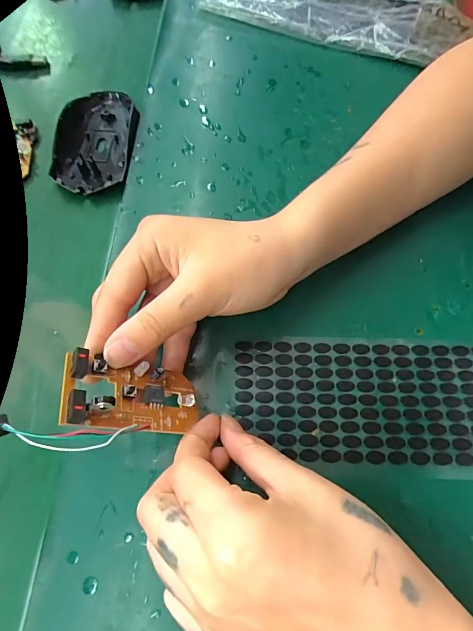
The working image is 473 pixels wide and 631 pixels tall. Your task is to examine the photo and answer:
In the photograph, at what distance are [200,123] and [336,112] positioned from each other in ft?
0.389

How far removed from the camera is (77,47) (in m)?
0.377

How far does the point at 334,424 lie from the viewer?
0.216 m

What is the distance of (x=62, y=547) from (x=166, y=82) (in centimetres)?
37.0

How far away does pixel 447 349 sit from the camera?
0.233 m

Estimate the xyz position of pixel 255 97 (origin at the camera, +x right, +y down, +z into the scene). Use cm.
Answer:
(1.7, -19.7, 33.5)

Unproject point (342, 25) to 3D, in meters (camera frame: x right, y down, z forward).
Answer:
(0.100, -0.274, 0.349)

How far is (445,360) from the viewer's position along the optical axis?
9.05 inches

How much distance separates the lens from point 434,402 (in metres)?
0.220

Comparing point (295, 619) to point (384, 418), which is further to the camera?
point (384, 418)

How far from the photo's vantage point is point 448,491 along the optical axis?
20.1cm

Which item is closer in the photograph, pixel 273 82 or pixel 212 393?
pixel 212 393

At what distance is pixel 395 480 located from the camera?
20.3cm

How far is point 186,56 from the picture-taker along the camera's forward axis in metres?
0.357

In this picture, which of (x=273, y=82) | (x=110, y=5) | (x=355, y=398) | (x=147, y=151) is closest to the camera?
(x=355, y=398)

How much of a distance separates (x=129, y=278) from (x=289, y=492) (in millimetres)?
126

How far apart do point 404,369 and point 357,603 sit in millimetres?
134

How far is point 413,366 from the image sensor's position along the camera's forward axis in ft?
0.752

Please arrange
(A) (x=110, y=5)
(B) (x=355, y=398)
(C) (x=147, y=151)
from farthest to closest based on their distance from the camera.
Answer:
(A) (x=110, y=5), (C) (x=147, y=151), (B) (x=355, y=398)

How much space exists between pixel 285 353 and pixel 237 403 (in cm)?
4.4

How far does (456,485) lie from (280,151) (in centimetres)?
26.3

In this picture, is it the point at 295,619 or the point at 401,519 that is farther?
the point at 401,519

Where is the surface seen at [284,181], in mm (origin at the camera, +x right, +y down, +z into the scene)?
(38, -106, 292)
